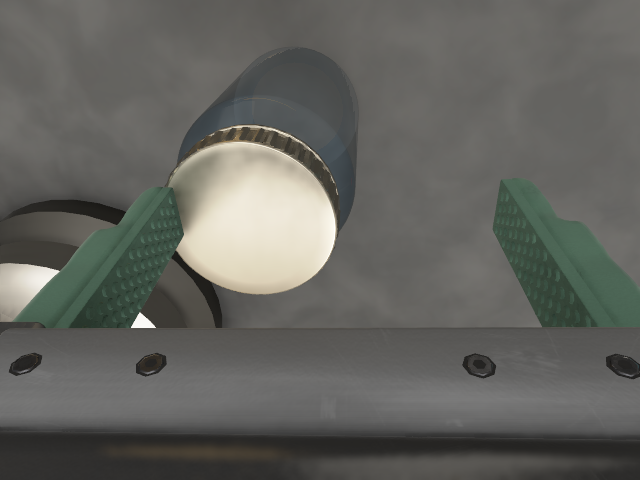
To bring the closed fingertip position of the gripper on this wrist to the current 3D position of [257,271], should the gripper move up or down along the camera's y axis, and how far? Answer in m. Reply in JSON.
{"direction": "down", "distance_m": 0.023}

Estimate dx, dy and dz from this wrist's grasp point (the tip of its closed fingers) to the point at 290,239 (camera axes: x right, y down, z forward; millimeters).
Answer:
(-16, 11, 6)

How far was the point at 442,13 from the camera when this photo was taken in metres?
0.25

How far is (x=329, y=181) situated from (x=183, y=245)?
2.38 inches

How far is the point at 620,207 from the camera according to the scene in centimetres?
30.3

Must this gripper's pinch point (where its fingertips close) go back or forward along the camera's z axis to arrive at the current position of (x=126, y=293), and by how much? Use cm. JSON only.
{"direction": "back", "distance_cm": 3.6}

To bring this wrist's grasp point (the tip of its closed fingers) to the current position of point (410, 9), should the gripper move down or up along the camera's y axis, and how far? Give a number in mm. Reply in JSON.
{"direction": "up", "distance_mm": 114}

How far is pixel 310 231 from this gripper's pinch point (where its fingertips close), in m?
0.01

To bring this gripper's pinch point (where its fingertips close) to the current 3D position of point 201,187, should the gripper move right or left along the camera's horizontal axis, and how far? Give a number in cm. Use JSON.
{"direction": "left", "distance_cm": 4.6}

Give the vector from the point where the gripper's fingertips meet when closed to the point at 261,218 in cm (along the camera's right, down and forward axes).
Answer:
(-2.6, 0.4, 0.3)

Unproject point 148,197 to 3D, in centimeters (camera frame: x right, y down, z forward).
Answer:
(-5.7, -1.4, 15.4)

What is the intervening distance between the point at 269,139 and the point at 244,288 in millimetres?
62

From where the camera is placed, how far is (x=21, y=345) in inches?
3.08

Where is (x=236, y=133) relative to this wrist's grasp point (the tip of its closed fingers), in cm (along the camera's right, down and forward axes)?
(-3.4, -2.5, -0.4)

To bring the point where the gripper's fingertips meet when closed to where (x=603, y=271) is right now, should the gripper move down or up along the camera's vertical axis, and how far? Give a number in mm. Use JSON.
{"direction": "down", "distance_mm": 18}

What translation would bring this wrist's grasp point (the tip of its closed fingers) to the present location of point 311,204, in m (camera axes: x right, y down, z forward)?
(-0.008, -0.001, -0.002)

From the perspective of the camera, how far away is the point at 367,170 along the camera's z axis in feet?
1.00

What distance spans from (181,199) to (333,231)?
0.06m

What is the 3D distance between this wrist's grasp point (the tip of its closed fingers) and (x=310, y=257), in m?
0.02

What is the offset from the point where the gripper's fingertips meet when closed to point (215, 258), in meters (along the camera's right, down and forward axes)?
(-0.045, 0.018, 0.014)
